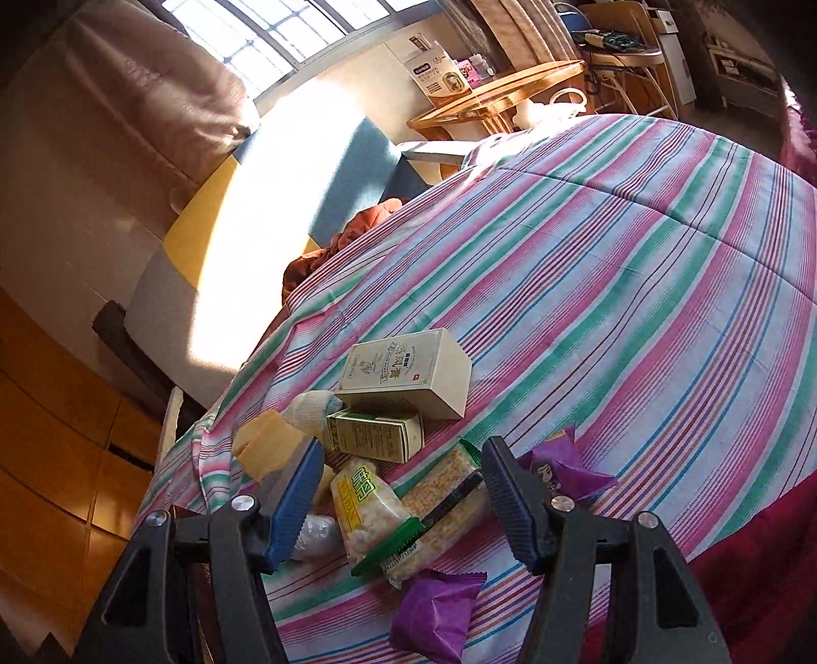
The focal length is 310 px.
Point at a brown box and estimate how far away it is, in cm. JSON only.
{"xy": [421, 372], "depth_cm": 21.6}
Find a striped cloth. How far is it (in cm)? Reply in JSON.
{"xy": [619, 275], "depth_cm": 20.9}
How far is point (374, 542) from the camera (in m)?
0.168
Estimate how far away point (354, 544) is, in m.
0.174
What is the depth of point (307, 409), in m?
0.286
